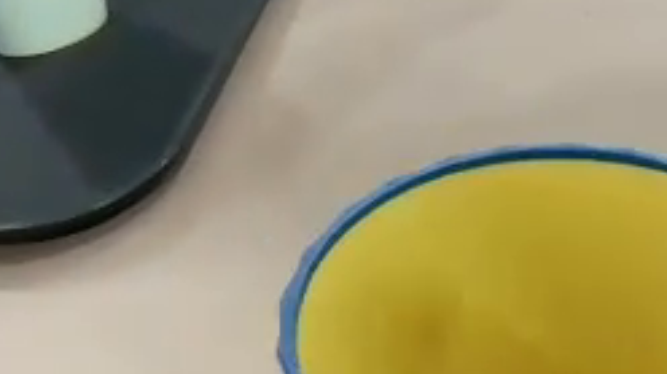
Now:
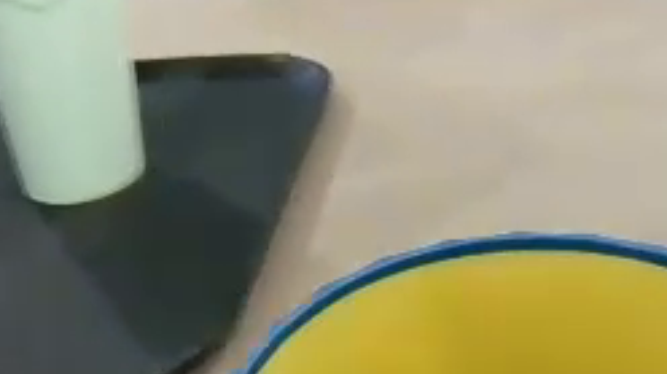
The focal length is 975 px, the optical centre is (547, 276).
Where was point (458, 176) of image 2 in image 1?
[421, 19]
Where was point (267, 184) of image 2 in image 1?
[229, 29]
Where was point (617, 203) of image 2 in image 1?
[580, 45]
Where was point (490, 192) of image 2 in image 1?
[452, 34]
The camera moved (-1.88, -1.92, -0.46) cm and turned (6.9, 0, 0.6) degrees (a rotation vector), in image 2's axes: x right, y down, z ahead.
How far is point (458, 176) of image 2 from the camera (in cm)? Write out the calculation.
Match in image 1: (421, 19)
Lens distortion: too large to triangulate
Depth by eye ~ 48.5 cm
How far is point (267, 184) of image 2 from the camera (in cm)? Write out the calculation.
Match in image 1: (229, 29)
Lens distortion: too large to triangulate
Depth by eye ~ 46.5 cm
